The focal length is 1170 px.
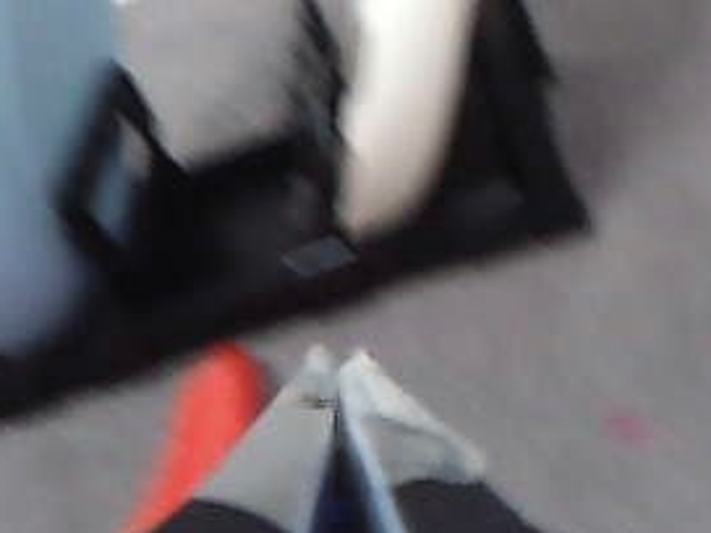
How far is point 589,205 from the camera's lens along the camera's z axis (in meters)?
0.405

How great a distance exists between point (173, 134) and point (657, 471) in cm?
36.0

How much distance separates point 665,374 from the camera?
0.332 m

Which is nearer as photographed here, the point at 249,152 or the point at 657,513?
the point at 657,513

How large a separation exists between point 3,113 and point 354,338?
0.138 metres

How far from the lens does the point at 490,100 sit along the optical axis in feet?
1.235

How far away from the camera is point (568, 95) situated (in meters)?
0.463

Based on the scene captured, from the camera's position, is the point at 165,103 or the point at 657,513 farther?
the point at 165,103

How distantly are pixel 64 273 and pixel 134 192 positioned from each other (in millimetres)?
72

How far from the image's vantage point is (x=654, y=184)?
39.8cm

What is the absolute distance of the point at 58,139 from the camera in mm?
413

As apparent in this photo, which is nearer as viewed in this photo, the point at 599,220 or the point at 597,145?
the point at 599,220

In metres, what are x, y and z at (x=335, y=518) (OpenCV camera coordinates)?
(-0.002, 0.025, 0.119)

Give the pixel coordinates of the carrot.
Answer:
(202, 442)

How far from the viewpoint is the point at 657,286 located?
36.0cm

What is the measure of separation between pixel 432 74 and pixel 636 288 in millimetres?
95

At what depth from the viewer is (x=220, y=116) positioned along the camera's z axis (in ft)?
1.950

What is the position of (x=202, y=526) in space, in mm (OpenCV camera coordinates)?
(-12, 20, 94)
